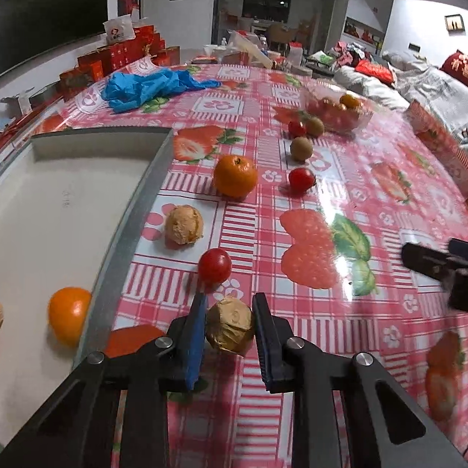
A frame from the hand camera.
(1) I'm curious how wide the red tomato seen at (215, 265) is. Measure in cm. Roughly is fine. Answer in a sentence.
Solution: I'd say 2 cm.
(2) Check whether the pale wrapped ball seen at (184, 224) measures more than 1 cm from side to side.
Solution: yes
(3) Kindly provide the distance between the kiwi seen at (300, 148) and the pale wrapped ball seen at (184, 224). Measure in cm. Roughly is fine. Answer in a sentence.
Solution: My estimate is 16 cm.
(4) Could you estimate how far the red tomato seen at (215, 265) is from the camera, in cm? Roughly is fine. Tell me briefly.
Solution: Approximately 14 cm.
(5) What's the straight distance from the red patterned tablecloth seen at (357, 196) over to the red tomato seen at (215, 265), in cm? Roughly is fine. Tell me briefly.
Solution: Roughly 17 cm.
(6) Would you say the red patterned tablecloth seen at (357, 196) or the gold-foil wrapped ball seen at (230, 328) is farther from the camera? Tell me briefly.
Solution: The red patterned tablecloth, by depth.
